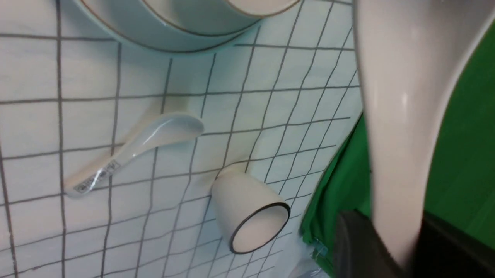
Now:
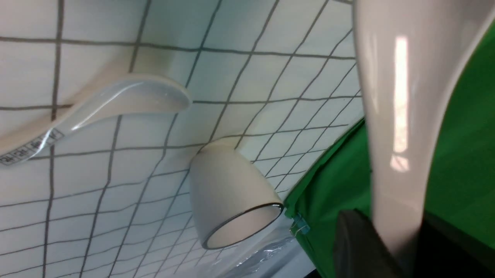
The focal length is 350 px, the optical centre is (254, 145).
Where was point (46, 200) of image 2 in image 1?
[105, 226]
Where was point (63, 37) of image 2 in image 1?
[120, 94]
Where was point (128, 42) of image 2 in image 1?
[159, 94]
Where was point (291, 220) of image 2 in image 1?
[312, 248]
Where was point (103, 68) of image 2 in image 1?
[144, 113]
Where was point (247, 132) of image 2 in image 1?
[252, 157]
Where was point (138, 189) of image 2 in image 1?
[173, 214]
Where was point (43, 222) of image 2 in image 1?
[101, 250]
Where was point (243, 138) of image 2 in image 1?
[249, 162]
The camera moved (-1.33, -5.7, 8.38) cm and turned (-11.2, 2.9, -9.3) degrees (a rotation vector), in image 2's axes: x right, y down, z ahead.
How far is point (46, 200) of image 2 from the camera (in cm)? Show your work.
Same point in image 1: (105, 226)
Lens distortion: small
Without the rotation = (105, 226) rotated by (11.2, -2.9, 9.3) degrees = (81, 131)
Disparity in y = 131 - 200 = -69 px
Pixels from centre = 131 - 145 = -14 px
Depth = (focal length * move down - pixels from centre * move ahead) / disparity = (350 * (-5.7) - (-14) * 8.38) / (-69) = (-1995 - (-117.32)) / (-69) = -1877.68 / (-69) = 27.2 cm
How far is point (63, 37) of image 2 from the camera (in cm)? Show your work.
Same point in image 1: (120, 94)
Lens distortion: small
Without the rotation = (120, 94) rotated by (11.2, -2.9, 9.3) degrees = (108, -5)
Disparity in x = 108 - 63 = 45 px
Pixels from centre = 108 - 254 = -146 px
Depth = (focal length * move right - pixels from centre * move ahead) / disparity = (350 * (-1.33) - (-146) * 8.38) / 45 = (-465.5 - (-1223.48)) / 45 = 757.98 / 45 = 16.8 cm
